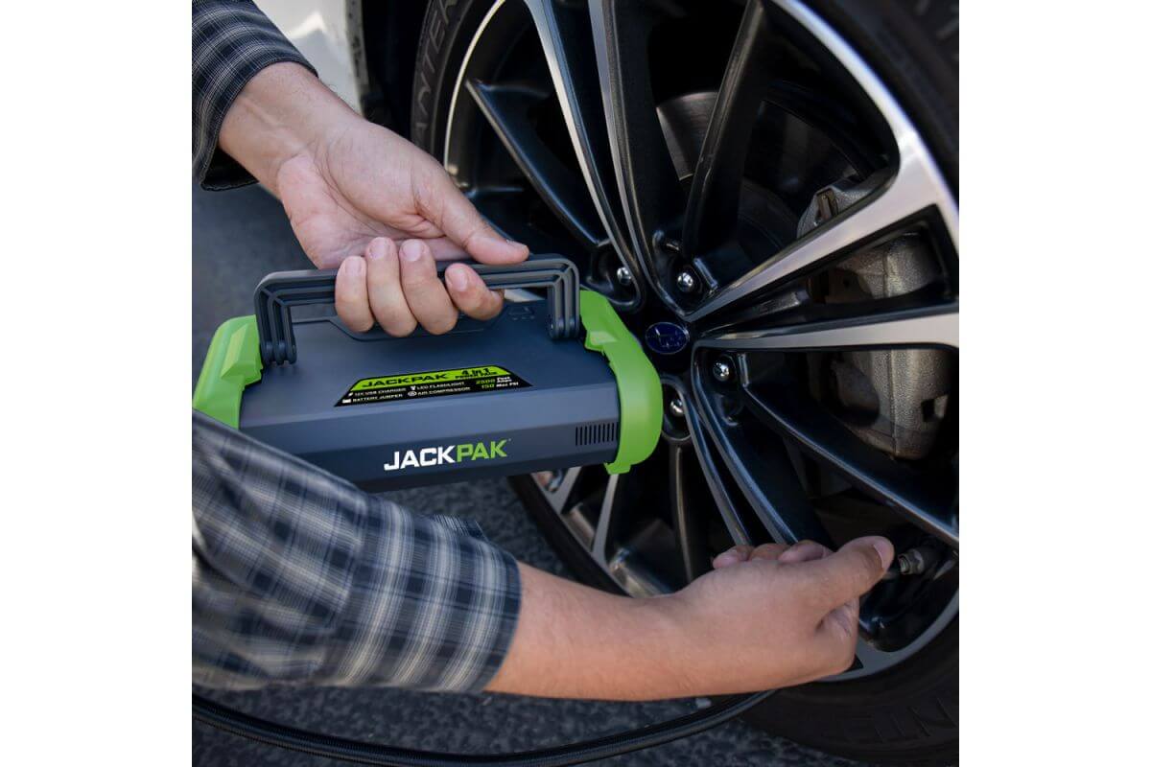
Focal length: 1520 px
longer object the jump starter device near [437, 385] vs the folding handle near [324, 291] = The jump starter device
dist the jump starter device near [437, 385] to the wheel spoke near [852, 334] = 25.3 cm
